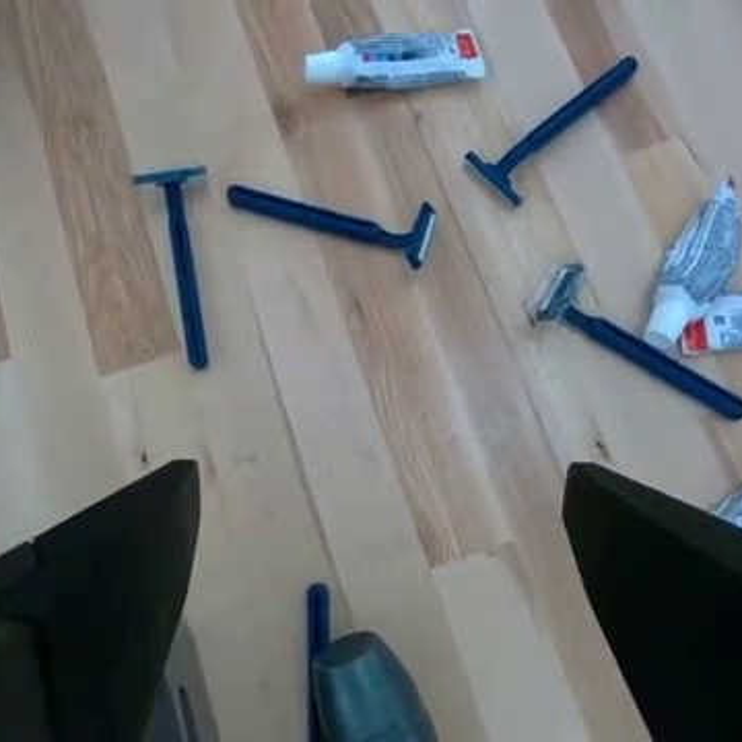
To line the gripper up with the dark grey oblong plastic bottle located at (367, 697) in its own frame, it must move 167 millimeters down.
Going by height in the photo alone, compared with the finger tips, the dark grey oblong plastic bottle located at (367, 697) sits lower.
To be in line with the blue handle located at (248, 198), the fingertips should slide 52 millimeters left.
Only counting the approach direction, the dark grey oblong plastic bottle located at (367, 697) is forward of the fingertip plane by 116 millimeters.
